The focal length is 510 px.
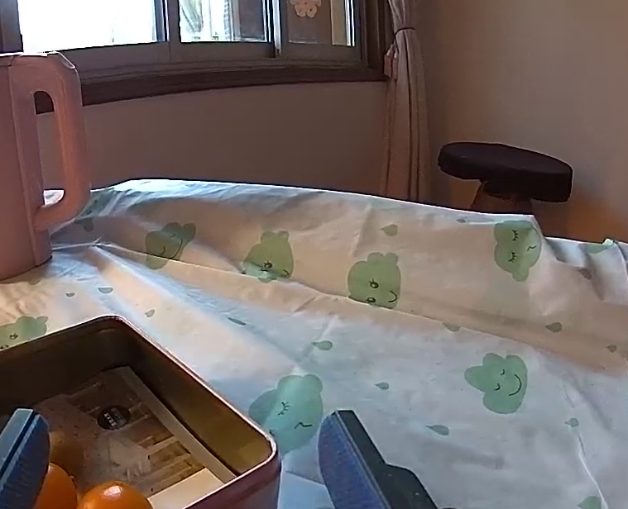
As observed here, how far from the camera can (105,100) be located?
122.3 cm

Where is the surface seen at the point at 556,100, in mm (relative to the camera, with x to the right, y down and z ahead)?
(1191, -720, 2151)

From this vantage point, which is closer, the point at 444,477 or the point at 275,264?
the point at 444,477

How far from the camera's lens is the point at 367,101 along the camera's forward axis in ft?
7.348

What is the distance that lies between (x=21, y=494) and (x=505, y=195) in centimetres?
208.5

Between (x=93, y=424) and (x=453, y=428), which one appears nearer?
(x=93, y=424)

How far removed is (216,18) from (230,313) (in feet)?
5.072

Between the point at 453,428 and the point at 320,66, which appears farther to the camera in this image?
the point at 320,66

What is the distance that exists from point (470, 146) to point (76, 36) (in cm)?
165.4

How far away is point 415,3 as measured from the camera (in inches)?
85.51

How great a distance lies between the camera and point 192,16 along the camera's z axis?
1.524 metres

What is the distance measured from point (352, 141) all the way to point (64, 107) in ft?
6.176

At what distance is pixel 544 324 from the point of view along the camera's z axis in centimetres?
36.1

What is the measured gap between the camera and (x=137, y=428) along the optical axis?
0.816 feet

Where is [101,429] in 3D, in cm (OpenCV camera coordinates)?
(-11.2, 9.5, 24.5)

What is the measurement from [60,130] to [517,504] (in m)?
0.443

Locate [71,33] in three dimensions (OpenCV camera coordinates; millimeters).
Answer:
(-631, -630, 1194)

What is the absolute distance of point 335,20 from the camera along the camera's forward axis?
2.173 metres

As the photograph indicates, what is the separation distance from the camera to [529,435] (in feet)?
0.872

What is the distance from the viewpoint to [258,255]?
1.436ft

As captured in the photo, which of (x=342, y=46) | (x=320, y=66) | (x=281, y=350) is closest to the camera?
(x=281, y=350)

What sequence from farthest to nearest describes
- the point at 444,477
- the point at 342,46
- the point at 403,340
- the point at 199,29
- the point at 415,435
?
1. the point at 342,46
2. the point at 199,29
3. the point at 403,340
4. the point at 415,435
5. the point at 444,477

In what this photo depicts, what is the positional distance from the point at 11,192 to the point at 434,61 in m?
2.429
